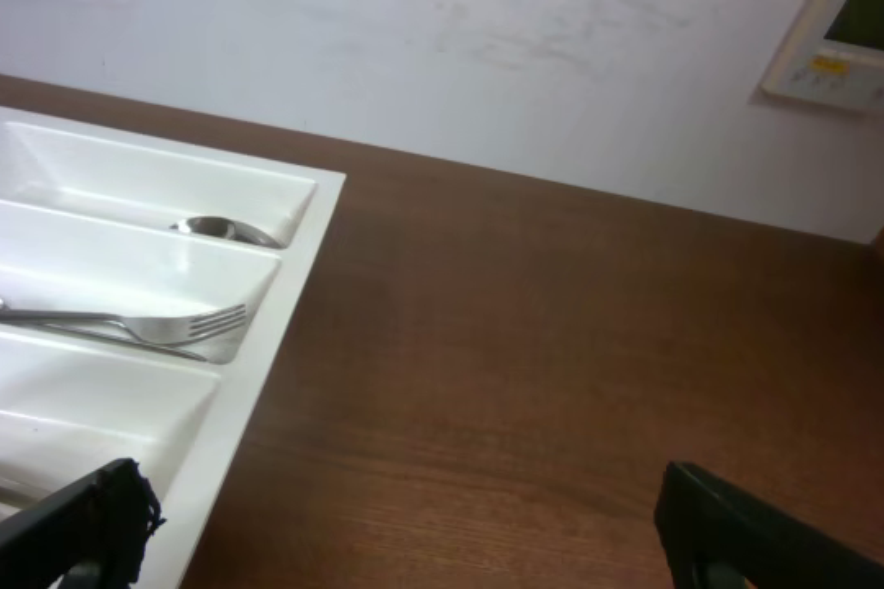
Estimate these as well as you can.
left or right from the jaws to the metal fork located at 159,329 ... Left.
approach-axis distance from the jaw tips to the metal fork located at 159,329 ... 207 mm.
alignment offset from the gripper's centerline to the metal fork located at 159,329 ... Left by 146 mm, down by 81 mm.
